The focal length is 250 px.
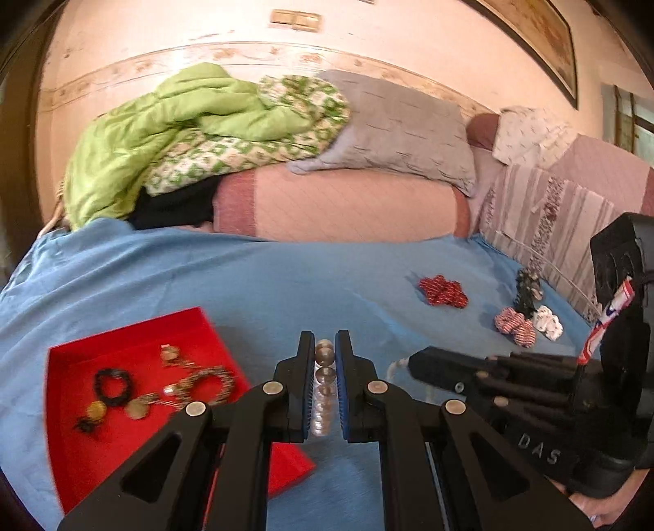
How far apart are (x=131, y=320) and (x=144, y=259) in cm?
16.3

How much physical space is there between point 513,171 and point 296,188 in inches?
27.88

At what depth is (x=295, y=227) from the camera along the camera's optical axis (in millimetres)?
615

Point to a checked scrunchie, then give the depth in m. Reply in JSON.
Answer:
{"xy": [515, 325], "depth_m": 0.347}

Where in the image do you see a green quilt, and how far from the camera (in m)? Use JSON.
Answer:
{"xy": [184, 135], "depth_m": 0.521}

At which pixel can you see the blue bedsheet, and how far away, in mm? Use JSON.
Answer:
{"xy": [246, 286], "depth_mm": 405}

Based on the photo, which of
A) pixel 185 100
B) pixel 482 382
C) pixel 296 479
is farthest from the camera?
pixel 185 100

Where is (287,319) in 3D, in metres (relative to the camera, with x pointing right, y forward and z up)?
(-0.056, 0.352, -0.077)

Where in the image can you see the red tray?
(123, 442)

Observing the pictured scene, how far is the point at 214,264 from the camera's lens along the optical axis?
447mm

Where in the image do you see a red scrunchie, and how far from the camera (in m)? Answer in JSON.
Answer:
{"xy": [444, 290], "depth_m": 0.424}

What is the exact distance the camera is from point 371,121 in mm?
614

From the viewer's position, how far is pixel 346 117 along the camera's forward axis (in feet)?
1.867

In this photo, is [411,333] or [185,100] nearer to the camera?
[411,333]

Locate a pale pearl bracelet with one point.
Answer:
[324,370]

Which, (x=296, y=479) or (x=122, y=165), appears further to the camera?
(x=122, y=165)

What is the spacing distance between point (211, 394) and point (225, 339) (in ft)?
0.293

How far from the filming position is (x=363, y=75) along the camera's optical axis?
2.119ft

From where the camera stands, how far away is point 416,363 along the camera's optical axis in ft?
0.446

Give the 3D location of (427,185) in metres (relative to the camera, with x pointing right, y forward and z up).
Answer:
(0.316, 0.719, 0.254)

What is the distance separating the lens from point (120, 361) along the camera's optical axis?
8.28 inches

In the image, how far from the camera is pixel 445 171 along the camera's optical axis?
71.4cm

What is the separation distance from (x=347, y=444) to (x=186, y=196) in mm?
614
